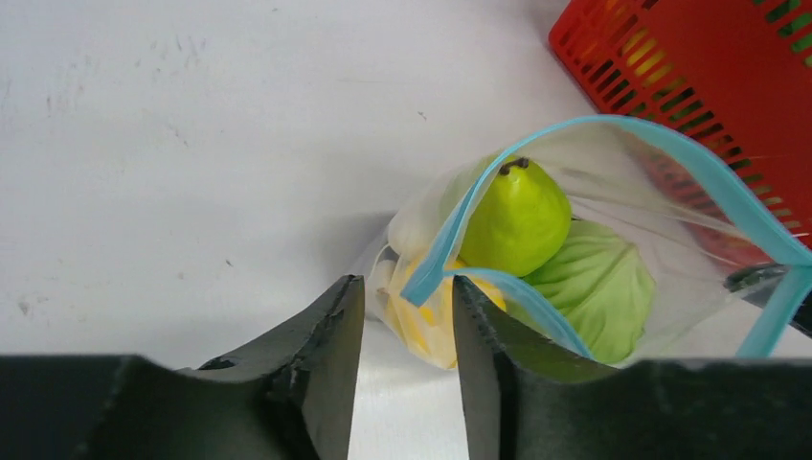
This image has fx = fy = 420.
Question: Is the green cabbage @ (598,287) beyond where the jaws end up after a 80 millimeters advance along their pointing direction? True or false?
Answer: False.

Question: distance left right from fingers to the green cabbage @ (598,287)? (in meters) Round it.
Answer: 0.12 meters to the right.

